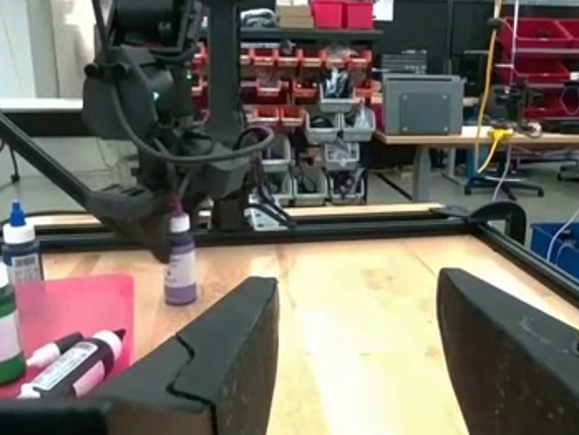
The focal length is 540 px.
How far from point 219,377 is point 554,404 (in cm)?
4.1

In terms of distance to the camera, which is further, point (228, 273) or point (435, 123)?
point (435, 123)

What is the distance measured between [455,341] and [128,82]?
40.8 cm

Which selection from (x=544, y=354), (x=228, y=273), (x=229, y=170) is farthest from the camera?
(x=228, y=273)

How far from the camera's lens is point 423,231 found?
79.1 centimetres

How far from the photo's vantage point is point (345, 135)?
7.499 feet

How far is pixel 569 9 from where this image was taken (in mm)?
4429

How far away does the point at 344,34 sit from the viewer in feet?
7.220

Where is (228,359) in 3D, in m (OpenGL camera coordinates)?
(-0.008, -0.018, -0.068)

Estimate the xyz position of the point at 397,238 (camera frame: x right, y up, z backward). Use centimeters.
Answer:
(15.6, -2.9, -77.3)

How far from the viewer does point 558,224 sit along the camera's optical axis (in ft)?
8.326

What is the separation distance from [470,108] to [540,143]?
543 millimetres

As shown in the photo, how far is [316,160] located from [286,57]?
1.537ft

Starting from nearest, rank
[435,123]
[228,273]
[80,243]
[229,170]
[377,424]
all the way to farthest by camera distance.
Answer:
1. [377,424]
2. [229,170]
3. [228,273]
4. [80,243]
5. [435,123]

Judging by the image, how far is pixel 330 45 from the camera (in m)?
2.260

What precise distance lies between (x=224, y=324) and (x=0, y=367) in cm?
42.9

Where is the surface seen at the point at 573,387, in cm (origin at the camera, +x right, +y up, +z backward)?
(3.3, -2.0, -6.1)

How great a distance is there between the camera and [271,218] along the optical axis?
0.785 m

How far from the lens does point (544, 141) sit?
7.446 ft

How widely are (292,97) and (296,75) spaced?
9.5 cm

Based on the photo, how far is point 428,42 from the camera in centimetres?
365.0

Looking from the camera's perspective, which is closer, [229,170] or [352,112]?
[229,170]

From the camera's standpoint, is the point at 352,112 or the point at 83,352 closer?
the point at 83,352
